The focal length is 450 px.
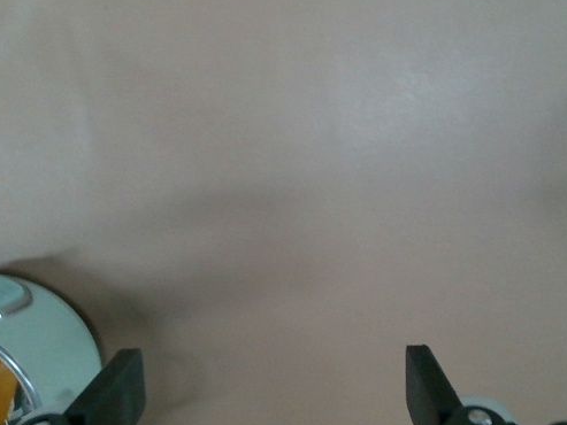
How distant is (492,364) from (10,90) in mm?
656

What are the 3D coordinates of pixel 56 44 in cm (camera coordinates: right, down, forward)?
(-25.7, -19.1, 50.6)

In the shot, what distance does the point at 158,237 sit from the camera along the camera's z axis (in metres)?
0.53

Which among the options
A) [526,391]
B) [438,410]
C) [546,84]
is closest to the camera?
[438,410]

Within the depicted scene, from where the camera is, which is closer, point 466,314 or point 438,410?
point 438,410

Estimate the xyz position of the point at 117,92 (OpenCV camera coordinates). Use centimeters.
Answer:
(-18.9, -13.8, 51.1)

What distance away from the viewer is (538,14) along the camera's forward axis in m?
0.48

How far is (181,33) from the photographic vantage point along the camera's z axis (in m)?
0.50

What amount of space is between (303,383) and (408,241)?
216 millimetres

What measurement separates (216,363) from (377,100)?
368 millimetres

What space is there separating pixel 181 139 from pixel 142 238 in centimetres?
12.6

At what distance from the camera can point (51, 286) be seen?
548 millimetres

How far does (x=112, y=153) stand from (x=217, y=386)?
12.11 inches

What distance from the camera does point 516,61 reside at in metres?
0.49

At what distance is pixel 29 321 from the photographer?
466 mm

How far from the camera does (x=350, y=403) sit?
1.815ft

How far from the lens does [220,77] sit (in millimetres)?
504

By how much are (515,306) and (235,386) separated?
1.163 feet

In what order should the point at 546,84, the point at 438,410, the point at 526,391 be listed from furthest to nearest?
the point at 526,391 > the point at 546,84 > the point at 438,410

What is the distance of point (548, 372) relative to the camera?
0.54 m

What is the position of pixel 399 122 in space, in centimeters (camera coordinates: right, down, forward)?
(13.4, -10.4, 50.2)

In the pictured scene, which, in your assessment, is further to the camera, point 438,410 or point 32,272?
point 32,272
